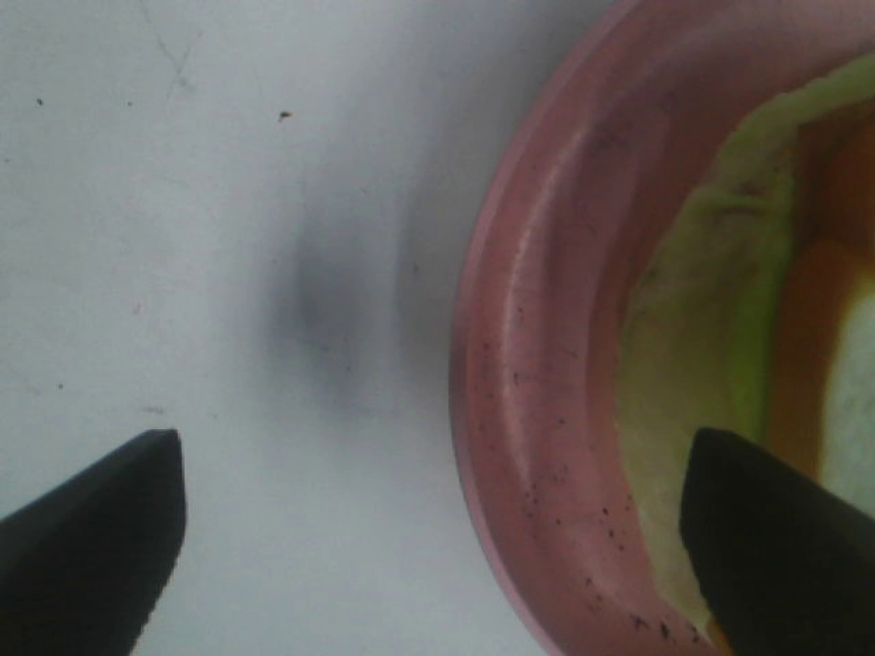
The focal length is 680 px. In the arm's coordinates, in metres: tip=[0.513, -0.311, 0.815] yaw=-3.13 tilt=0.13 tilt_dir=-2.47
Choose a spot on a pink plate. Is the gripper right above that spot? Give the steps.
Pink plate: pixel (630, 122)
Going straight down, the gripper lands at: (408, 354)
Gap right in the image ≈ 0.051 m
Gap up in the image ≈ 0.059 m
Image right, in the arm's axes = (cos(yaw), sin(yaw)) = (cos(-3.13), sin(-3.13)) = (-1.000, -0.012)
Image up, in the arm's axes = (-sin(yaw), cos(yaw)) = (0.012, -1.000)
Move = gap right × image right + gap up × image up = 0.051 × (-1.000, -0.012) + 0.059 × (0.012, -1.000) = (-0.050, -0.060) m
Target = tip + move = (0.513, -0.311) + (-0.050, -0.060) = (0.463, -0.371) m
Distance to move = √((-0.050)² + (-0.060)²) = 0.078 m
Lined up (within 0.02 m)? 0.078 ≥ 0.02, so no
